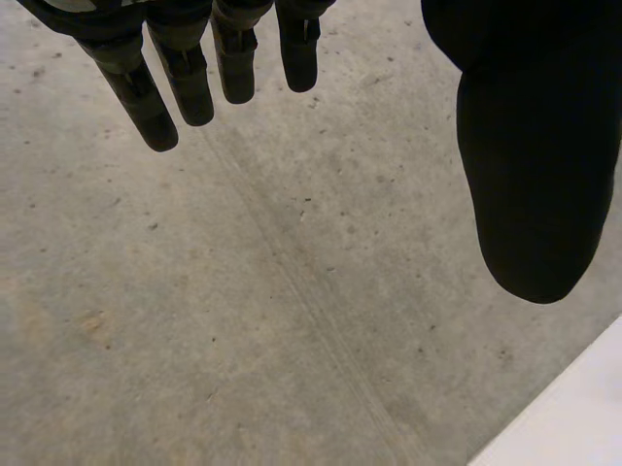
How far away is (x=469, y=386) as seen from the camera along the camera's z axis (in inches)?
21.35

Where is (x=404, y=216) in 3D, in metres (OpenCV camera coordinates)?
(0.147, -0.032, 0.606)

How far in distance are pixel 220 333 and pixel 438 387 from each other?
1.021ft

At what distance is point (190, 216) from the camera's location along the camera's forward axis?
528 mm

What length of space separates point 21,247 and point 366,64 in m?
0.603

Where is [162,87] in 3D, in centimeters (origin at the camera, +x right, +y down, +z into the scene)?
(-22.8, -22.7, 57.9)

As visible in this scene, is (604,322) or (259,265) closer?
(259,265)

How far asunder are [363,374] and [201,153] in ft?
1.276

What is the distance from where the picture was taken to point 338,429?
19.11 inches

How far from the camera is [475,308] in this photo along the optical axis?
583 mm

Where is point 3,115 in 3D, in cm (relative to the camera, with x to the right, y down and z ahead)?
(-41.8, -16.5, 51.3)

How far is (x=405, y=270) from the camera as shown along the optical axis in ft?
1.891

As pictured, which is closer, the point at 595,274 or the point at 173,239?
the point at 173,239

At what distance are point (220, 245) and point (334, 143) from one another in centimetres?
24.9

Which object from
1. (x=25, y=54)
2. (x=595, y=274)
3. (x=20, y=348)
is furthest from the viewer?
(x=595, y=274)

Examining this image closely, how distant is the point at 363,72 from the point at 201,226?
15.84 inches

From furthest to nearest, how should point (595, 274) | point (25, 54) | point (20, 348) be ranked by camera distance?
point (595, 274), point (25, 54), point (20, 348)

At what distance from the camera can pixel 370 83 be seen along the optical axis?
676mm

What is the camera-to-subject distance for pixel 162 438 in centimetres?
43.9

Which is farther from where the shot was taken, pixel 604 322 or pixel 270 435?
pixel 604 322

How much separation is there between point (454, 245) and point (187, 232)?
40.8 centimetres

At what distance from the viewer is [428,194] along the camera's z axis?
0.629 meters

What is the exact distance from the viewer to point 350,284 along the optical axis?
54.9 cm
